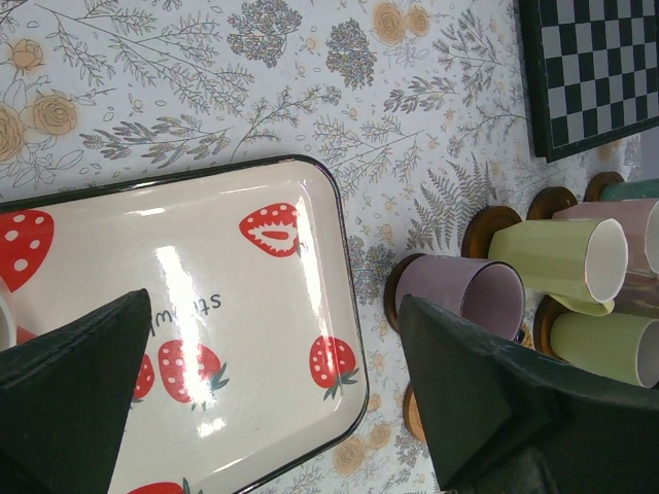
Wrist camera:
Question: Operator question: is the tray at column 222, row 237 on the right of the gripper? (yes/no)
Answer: no

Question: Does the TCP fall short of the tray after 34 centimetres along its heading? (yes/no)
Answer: no

